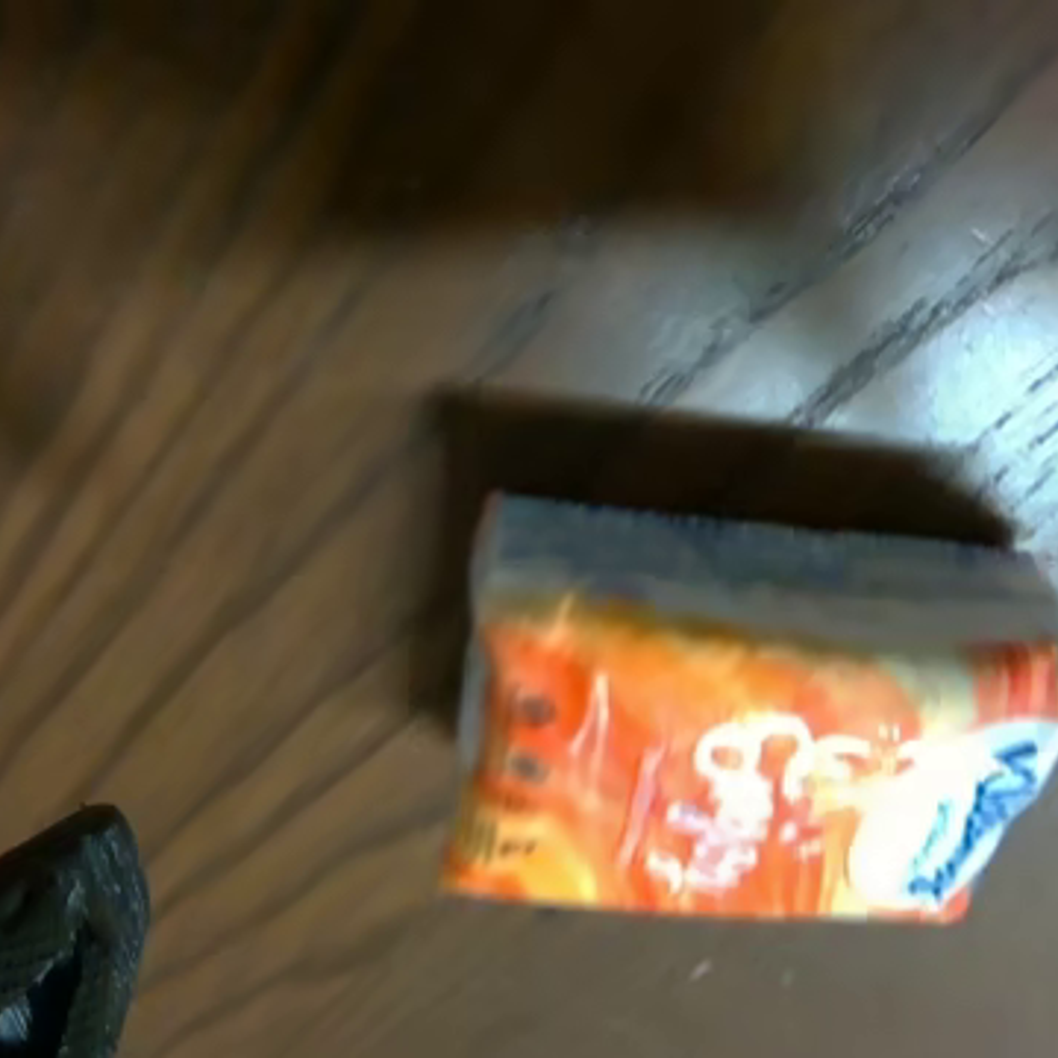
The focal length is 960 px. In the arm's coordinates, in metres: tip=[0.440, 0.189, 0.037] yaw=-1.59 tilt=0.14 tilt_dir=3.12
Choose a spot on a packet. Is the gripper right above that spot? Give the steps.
Packet: pixel (774, 703)
Where the gripper would land: (599, 750)
Error right in the picture ≈ 0.019 m
Error up in the picture ≈ 0.007 m
Picture right, in the arm's axes = (cos(yaw), sin(yaw)) = (cos(-1.59), sin(-1.59)) = (-0.019, -1.000)
Picture up, in the arm's axes = (-sin(yaw), cos(yaw)) = (1.000, -0.019)
Move = error right × picture right + error up × picture up = 0.019 × (-0.019, -1.000) + 0.007 × (1.000, -0.019) = (0.007, -0.019) m
Goal = tip + move = (0.440, 0.189) + (0.007, -0.019) = (0.447, 0.170) m
Length of the move = √(0.007² + (-0.019)²) = 0.02025 m
Lined up (within 0.02 m)? 0.02025 ≥ 0.02, so no
